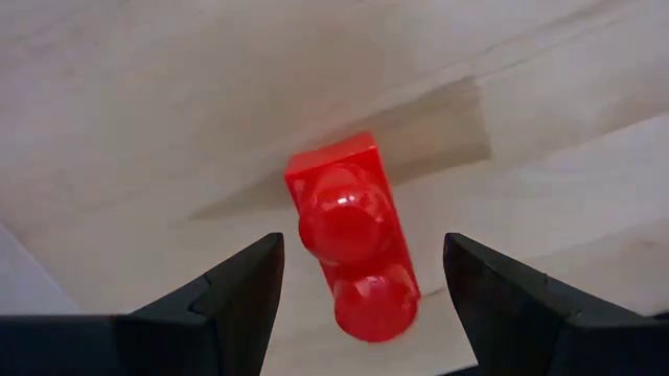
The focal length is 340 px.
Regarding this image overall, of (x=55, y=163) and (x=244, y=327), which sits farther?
(x=55, y=163)

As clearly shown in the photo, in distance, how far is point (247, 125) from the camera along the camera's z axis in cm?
12.0

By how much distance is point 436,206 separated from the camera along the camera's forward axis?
0.431ft

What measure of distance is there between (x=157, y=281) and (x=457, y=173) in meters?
0.134

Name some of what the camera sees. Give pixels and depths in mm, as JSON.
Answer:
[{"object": "red two-stud block", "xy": [350, 240], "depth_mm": 90}]

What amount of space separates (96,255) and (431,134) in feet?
0.477

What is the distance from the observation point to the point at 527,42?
0.108 m

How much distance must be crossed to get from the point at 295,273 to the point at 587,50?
0.436 feet

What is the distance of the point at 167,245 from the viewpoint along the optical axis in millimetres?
140

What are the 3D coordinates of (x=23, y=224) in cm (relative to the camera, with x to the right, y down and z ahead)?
(-12.8, 1.4, 13.7)

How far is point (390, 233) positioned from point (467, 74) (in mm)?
61

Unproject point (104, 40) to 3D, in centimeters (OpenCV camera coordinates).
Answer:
(-7.6, -4.9, 10.9)

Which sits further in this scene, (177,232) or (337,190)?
(177,232)

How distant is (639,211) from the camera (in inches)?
5.17

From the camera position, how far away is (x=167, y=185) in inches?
5.08

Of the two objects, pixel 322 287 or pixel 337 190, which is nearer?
pixel 337 190

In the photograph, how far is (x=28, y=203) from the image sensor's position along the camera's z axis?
0.436 feet

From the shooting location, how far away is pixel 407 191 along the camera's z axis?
12.9 cm
